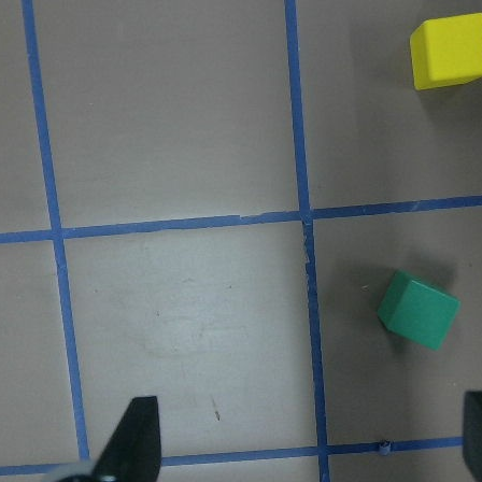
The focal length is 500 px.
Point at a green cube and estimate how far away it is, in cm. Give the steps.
Location: (419, 310)
Endpoints: (384, 295), (451, 326)
Apparent size = √((451 − 384)² + (326 − 295)²) = 74 px
Real size ≈ 6.5 cm
Depth = focal length × real size ÷ apparent size = 500 × 6.5 ÷ 74 = 43.9 cm
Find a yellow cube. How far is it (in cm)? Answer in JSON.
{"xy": [449, 51], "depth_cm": 41.3}
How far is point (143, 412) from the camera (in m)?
0.134
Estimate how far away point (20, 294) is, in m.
0.489
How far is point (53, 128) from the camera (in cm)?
47.0
